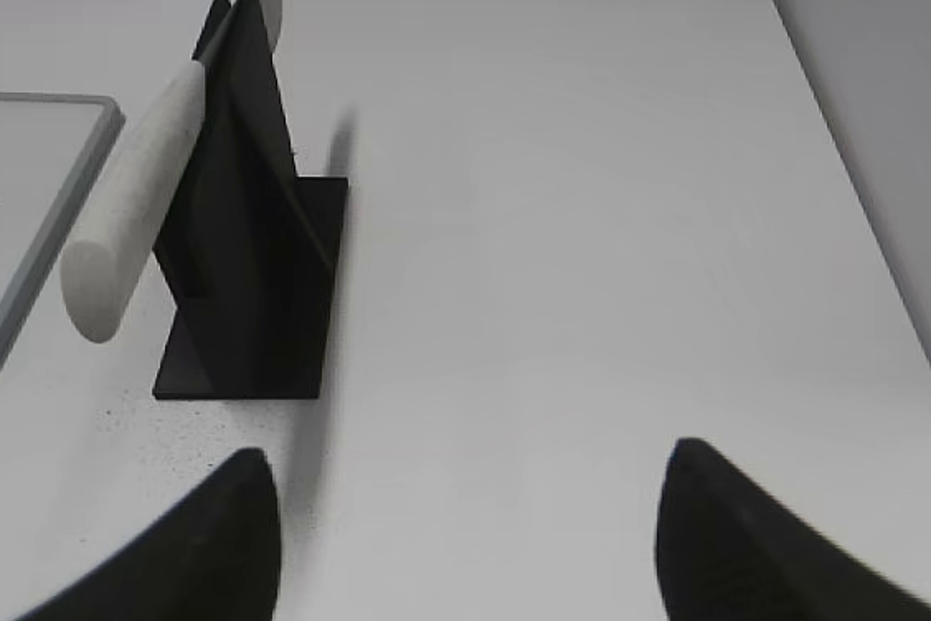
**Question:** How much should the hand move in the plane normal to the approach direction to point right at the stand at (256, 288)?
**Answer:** left by 3.9 inches and down by 2.5 inches

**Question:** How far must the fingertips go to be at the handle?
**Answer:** 7.7 inches

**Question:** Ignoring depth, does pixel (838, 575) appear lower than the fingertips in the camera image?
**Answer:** yes

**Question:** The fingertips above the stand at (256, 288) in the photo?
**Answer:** no

